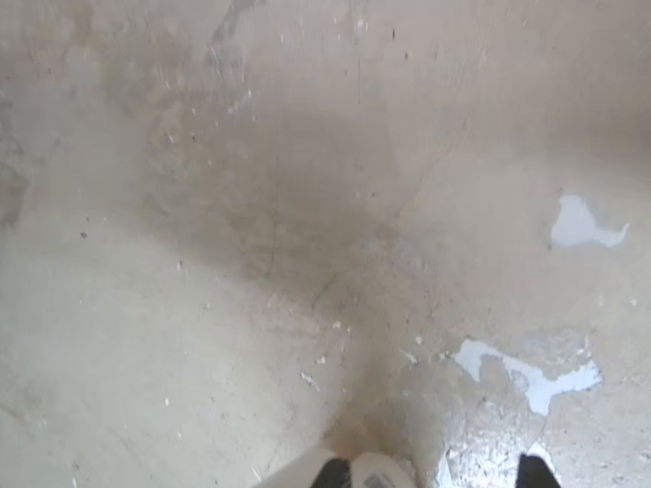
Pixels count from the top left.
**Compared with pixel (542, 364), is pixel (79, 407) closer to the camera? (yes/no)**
No.

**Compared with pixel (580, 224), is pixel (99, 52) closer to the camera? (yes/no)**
No.

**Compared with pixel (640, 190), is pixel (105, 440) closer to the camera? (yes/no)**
No.

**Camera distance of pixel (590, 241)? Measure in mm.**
~183 mm.

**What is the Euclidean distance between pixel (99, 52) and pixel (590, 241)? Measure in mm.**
~333 mm.

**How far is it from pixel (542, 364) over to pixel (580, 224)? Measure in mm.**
~59 mm.

